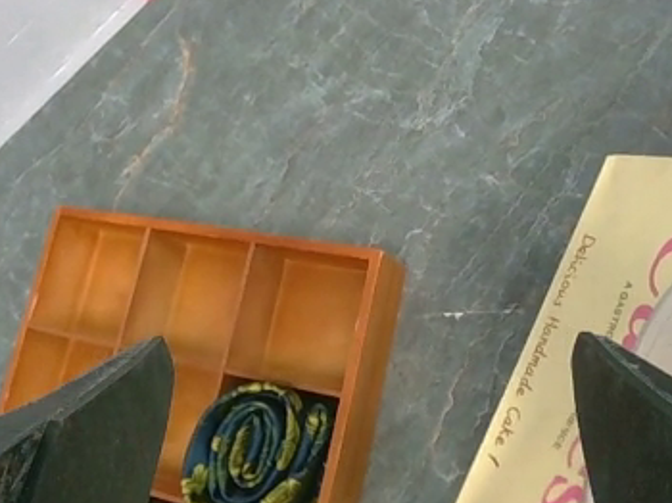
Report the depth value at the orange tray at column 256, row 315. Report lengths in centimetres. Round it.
That's 50 cm.
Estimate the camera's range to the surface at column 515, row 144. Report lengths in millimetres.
The depth is 486 mm.
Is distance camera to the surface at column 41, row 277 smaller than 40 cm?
No.
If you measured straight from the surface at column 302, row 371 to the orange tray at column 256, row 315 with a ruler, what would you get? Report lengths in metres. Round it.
Around 0.05 m.
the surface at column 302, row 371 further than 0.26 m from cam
Yes.
